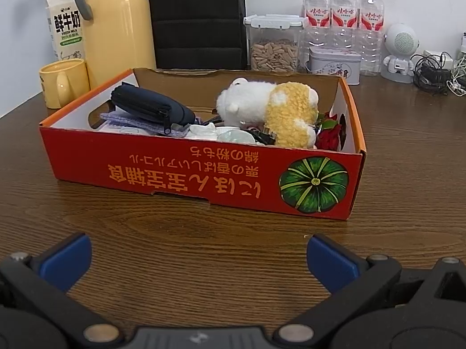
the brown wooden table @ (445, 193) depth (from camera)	0.298 m
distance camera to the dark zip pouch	0.342 m
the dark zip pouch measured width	0.033 m
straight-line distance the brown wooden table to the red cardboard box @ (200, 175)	0.278 m
